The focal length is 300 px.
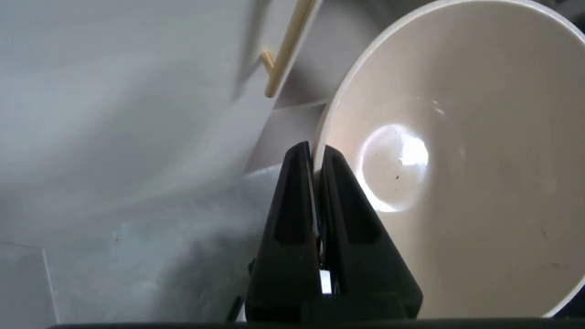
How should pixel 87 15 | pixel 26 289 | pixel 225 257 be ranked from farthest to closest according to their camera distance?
1. pixel 225 257
2. pixel 26 289
3. pixel 87 15

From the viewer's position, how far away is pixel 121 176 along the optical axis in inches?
15.98

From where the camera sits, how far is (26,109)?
0.715 ft

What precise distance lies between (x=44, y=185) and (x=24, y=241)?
24.0cm

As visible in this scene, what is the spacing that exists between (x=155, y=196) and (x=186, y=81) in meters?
0.362

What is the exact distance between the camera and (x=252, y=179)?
0.835 metres

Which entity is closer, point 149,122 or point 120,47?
point 120,47

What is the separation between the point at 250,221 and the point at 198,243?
0.142 meters

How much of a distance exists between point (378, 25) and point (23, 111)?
569 mm

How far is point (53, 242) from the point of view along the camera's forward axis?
0.578m

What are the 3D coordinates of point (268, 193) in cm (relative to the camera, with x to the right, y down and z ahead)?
(-6.7, 6.8, 84.0)

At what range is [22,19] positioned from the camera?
0.516 feet

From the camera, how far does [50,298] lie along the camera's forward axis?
0.599m

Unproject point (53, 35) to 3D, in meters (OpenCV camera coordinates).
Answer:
(-0.140, -0.078, 0.173)

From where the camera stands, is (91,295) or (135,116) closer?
(135,116)

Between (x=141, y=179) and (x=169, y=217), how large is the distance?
30.0 cm

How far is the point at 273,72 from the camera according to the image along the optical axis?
0.890 feet

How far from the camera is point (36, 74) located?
0.193 metres

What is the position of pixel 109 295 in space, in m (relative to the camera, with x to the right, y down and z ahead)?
(-0.394, 0.273, 0.637)

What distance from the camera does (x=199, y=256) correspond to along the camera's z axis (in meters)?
0.728

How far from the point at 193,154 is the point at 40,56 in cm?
26.4

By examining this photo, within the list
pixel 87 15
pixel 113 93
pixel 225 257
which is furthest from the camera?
pixel 225 257
